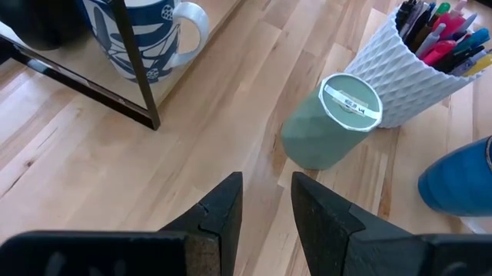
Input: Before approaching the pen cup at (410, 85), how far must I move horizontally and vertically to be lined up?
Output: 175 millimeters to the right, 18 millimeters up
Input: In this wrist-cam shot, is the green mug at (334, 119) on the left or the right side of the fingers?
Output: Right
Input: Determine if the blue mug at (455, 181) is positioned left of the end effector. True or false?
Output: False
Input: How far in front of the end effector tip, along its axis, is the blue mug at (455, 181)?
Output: 151 millimeters
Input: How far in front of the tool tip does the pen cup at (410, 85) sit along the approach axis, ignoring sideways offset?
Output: 190 millimeters
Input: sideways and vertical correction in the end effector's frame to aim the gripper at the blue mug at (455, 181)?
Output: 225 millimeters to the right, 84 millimeters down
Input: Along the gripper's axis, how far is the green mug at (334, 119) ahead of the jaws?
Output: 133 millimeters
